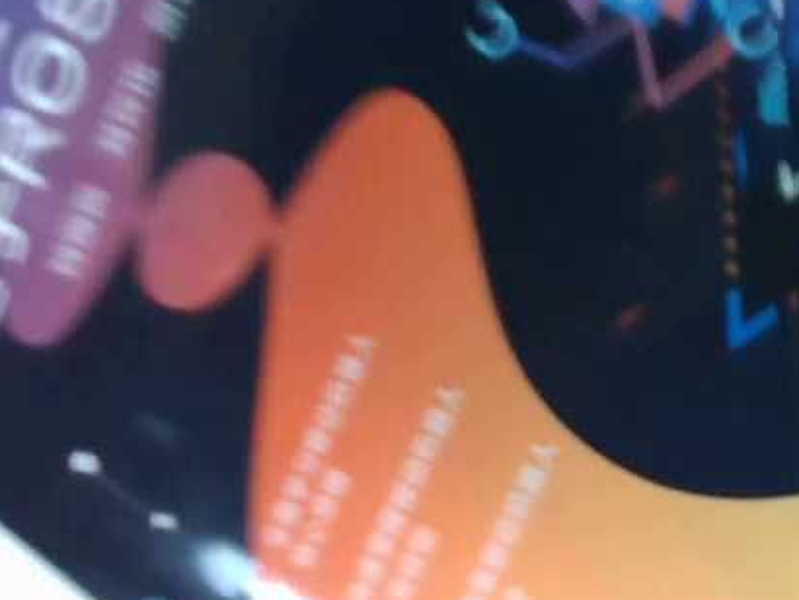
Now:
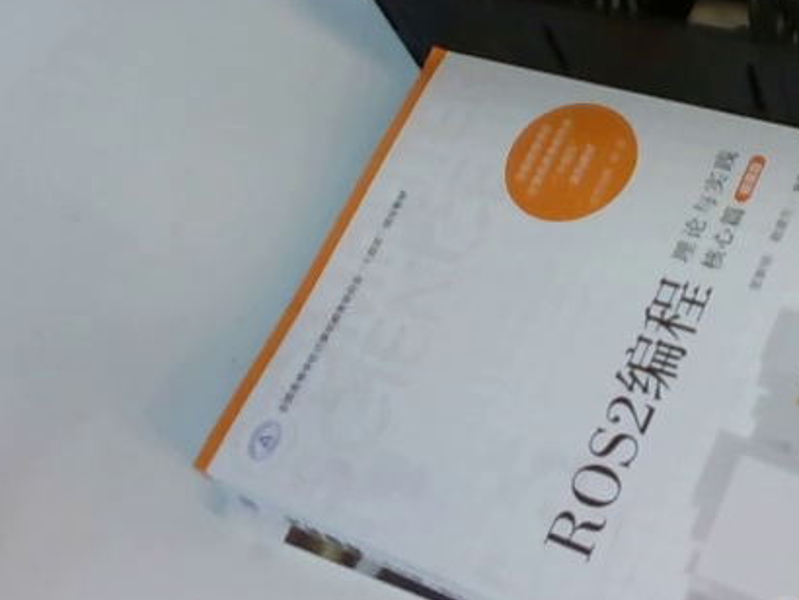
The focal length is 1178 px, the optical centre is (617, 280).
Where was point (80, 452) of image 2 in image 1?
out of view
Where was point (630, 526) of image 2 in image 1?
out of view
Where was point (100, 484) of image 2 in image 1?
out of view
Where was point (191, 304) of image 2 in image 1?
out of view
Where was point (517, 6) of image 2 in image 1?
out of view
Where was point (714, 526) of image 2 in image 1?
out of view
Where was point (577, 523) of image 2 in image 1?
out of view
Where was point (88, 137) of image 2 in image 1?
out of view
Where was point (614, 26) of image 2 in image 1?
out of view
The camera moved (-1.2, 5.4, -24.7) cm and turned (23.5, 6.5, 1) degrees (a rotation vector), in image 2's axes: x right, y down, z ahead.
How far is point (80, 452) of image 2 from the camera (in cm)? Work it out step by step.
In image 1: out of view, so can't triangulate
Estimated depth: about 49.1 cm
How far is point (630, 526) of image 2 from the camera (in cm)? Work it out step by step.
In image 1: out of view, so can't triangulate
Estimated depth: about 36.9 cm
